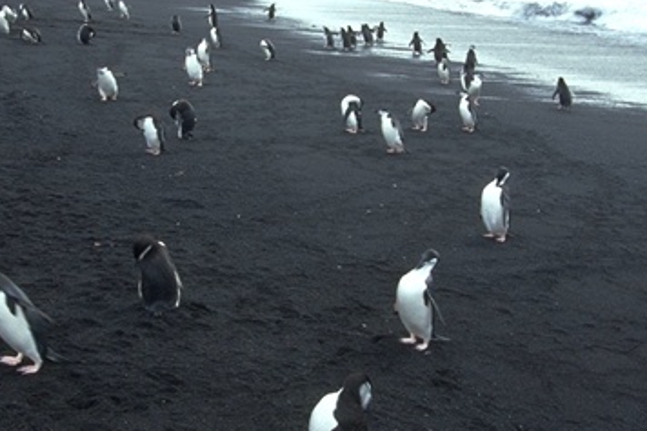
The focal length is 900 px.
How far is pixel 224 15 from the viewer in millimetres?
28313

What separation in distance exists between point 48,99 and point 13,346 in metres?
9.35

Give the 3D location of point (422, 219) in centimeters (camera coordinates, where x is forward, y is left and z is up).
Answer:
(995, -109, -4)

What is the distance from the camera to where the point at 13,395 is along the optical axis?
5696mm

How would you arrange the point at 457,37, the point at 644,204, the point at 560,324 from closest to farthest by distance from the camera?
the point at 560,324 → the point at 644,204 → the point at 457,37

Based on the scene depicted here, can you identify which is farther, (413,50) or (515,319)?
(413,50)

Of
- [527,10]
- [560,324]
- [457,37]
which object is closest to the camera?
[560,324]

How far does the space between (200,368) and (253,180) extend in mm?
4927

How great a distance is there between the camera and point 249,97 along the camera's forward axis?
1603 centimetres

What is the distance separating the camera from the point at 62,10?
2694cm

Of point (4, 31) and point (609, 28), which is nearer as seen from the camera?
point (4, 31)

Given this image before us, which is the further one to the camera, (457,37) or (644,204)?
(457,37)

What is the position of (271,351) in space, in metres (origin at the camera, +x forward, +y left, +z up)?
(6.63, 0.38, -1.00)

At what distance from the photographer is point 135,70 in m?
18.1

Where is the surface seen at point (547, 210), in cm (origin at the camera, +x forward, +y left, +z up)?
(1041, -260, 7)

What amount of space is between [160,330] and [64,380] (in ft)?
3.29

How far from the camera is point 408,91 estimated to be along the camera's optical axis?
17.0 m

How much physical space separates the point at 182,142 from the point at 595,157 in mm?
5780

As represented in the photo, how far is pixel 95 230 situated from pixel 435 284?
11.1 feet

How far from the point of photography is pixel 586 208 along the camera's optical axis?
34.3ft

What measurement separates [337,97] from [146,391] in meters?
10.8

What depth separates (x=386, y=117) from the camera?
12311mm

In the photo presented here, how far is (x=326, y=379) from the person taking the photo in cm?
633
